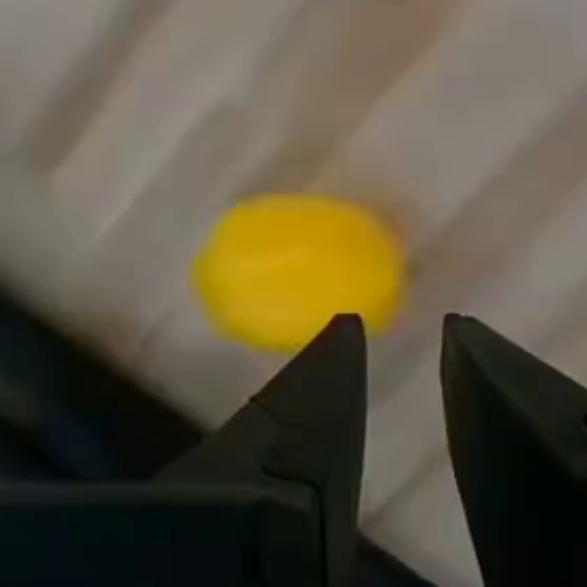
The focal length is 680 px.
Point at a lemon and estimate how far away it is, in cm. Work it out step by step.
Location: (297, 268)
Opposite edges: (192, 274), (405, 274)
Size in pixels = 405 - 192 = 213 px
Physical size: about 6.5 cm
Distance from the camera = focal length * physical size / size in pixels = 680 * 6.5 / 213 = 20.8 cm
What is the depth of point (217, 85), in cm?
22.4
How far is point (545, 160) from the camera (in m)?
0.224
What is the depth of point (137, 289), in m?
0.257
